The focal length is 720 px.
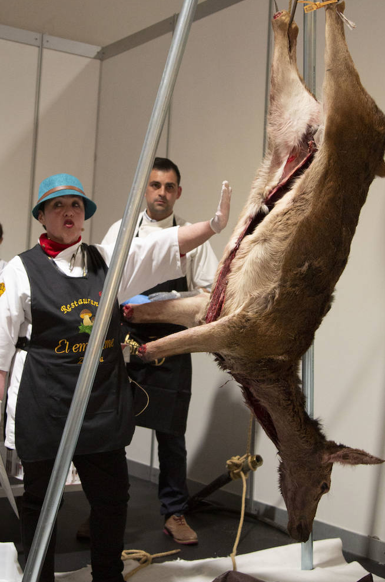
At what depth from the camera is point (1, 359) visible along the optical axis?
273cm

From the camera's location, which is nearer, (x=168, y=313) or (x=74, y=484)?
(x=168, y=313)

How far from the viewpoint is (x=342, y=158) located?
2.33 metres

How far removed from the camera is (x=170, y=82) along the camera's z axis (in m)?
2.23

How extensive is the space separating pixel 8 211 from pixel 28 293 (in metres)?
3.64

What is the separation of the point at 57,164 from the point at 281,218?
4331mm

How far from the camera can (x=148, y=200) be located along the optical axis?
4.14 metres

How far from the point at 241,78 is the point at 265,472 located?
2527 millimetres

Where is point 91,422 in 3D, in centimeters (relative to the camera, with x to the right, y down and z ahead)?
(-38, 50, 272)

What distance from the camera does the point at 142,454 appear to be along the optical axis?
5363mm

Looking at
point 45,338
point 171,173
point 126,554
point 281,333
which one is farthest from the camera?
point 171,173

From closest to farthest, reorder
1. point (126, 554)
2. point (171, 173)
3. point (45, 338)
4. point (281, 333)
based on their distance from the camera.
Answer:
point (281, 333), point (45, 338), point (126, 554), point (171, 173)

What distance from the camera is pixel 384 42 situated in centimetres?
377

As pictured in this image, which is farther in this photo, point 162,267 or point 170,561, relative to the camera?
point 170,561

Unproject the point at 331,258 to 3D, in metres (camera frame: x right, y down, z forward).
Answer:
(0.45, -0.10, 2.31)

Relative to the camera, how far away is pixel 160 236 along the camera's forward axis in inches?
111

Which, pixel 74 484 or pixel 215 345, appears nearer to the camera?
pixel 215 345

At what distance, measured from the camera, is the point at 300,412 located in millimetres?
2531

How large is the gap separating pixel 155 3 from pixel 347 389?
14.6ft

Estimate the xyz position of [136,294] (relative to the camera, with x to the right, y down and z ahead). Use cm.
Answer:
(-23, 1, 302)

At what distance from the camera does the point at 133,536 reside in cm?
388

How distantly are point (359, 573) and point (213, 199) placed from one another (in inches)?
100.0

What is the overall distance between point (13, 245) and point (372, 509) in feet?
12.6
